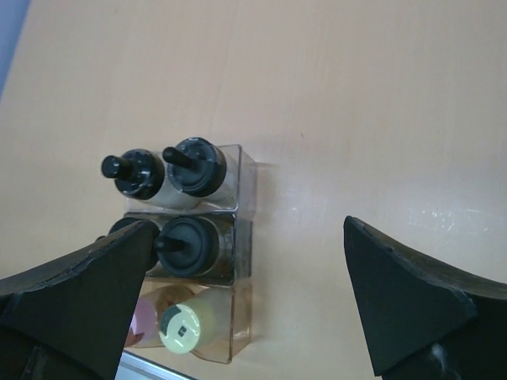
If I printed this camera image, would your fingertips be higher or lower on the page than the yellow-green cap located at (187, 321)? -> higher
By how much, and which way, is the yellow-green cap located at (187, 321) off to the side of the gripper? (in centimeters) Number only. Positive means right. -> -6.2
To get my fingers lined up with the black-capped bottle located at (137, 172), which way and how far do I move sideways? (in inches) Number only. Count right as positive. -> -4.9
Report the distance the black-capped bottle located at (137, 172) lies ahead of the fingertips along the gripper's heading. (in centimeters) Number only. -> 16.1
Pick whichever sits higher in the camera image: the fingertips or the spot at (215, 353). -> the fingertips
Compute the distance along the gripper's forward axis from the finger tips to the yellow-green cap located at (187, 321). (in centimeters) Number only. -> 2.1
